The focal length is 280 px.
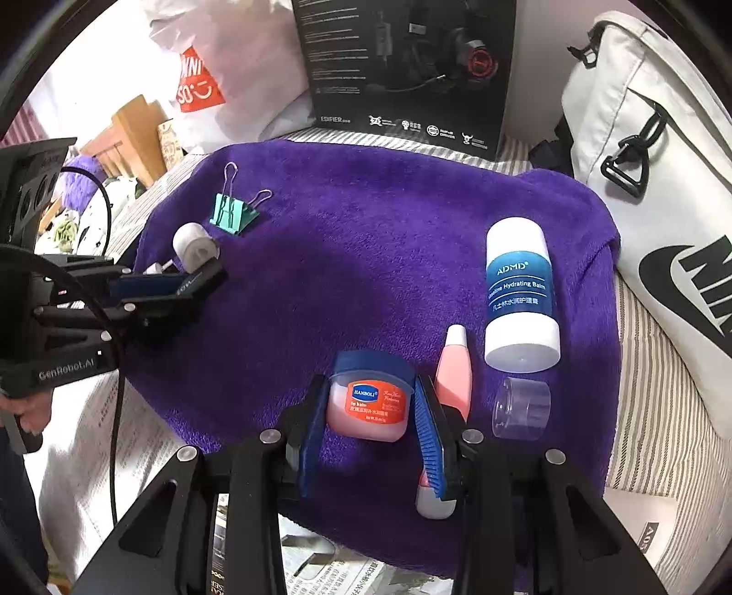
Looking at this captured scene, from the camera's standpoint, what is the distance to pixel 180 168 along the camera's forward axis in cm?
30.1

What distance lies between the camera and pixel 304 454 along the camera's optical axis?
2.84 inches

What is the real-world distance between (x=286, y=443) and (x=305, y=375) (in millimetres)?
61

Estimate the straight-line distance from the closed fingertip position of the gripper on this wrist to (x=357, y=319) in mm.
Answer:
39

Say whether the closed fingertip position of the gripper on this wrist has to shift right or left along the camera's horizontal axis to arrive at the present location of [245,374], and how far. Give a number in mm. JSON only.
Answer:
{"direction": "left", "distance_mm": 69}

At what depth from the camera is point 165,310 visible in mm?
134

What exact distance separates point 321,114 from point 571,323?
321 mm

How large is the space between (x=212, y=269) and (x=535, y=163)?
0.995 ft

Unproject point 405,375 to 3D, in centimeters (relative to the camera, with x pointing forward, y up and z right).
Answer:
(11.2, -2.6, 1.3)

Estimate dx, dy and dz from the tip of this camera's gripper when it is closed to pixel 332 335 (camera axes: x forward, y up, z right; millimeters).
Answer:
(15, 24, -21)

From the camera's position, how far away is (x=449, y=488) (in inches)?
2.50

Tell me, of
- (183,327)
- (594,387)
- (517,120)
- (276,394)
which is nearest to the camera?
(594,387)

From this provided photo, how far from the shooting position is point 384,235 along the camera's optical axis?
17.6 cm

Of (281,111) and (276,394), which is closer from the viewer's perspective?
(276,394)

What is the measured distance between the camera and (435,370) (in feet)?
0.428

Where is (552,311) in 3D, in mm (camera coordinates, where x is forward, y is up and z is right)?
(105, 0, 78)

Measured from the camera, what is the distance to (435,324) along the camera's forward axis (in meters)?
0.143

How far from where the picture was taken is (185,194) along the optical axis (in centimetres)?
19.6

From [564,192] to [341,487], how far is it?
21.3cm

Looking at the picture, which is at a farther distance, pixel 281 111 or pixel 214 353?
pixel 281 111

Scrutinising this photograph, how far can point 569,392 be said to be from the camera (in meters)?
0.111

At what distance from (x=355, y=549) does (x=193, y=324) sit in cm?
15.7

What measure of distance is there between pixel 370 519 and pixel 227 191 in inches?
10.63

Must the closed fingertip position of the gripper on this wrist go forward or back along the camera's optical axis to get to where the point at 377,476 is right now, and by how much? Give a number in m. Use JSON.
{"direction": "back", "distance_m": 0.021}

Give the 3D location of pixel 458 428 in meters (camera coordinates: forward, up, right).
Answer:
(0.083, -0.038, 0.028)

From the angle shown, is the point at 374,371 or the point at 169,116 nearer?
the point at 374,371

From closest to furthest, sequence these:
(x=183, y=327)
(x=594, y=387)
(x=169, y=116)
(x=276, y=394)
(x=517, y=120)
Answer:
(x=594, y=387) < (x=276, y=394) < (x=183, y=327) < (x=517, y=120) < (x=169, y=116)
